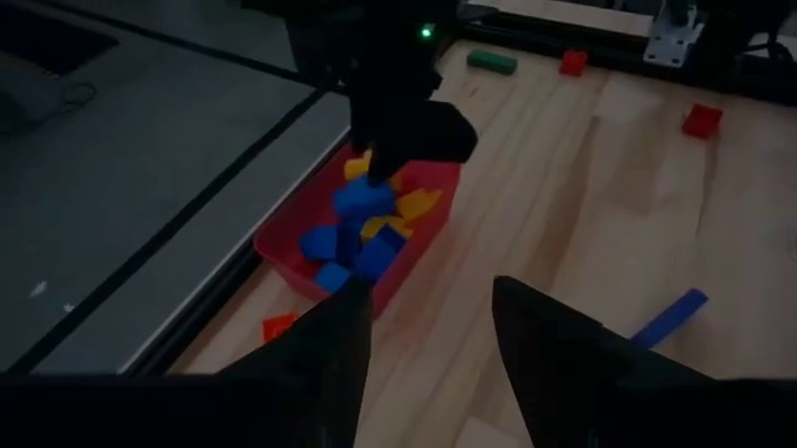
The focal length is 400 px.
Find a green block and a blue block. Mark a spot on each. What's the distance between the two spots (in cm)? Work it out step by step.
Green block: pixel (482, 60), depth ≈ 61.3 cm
Blue block: pixel (364, 200), depth ≈ 38.6 cm
Offset in the image plane ≈ 28.0 cm
Depth offset = 61.3 − 38.6 = 22.7 cm
Distance = √(offset in the image plane² + depth offset²) = √(28.0² + 22.7²) = 36.0 cm
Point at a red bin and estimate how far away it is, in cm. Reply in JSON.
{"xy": [305, 212], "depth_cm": 40.6}
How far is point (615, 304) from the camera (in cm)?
37.0
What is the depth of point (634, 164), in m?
0.476
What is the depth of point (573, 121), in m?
0.530
